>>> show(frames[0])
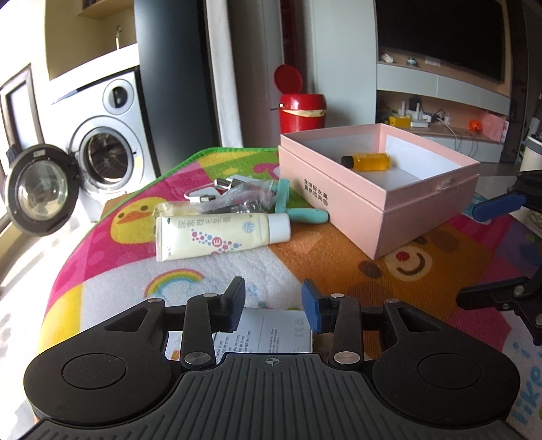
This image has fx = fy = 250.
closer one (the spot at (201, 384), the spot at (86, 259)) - the spot at (201, 384)
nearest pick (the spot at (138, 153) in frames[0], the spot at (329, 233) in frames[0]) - the spot at (329, 233) in frames[0]
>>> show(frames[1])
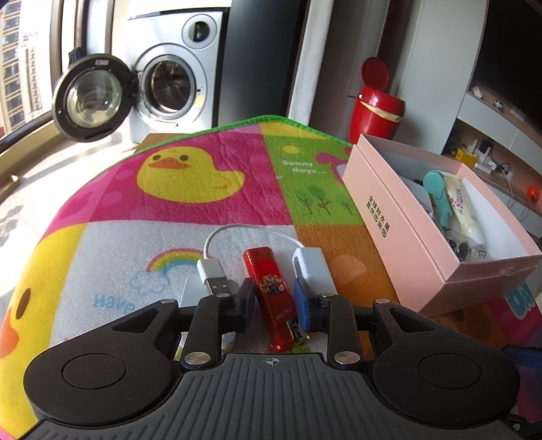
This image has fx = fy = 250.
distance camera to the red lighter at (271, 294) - 152 mm
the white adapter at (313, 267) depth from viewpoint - 160 mm
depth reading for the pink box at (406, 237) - 182 mm
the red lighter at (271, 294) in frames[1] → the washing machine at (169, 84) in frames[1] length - 1486 mm
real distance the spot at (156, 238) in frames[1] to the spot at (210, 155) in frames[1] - 154 mm
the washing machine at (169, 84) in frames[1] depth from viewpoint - 1221 mm
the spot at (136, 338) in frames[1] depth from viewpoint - 63 mm
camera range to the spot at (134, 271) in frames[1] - 162 mm
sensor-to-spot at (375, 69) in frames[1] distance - 1074 mm
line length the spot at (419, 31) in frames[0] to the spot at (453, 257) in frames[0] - 2073 mm
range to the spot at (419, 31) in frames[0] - 1264 mm
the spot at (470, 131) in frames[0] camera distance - 1845 mm
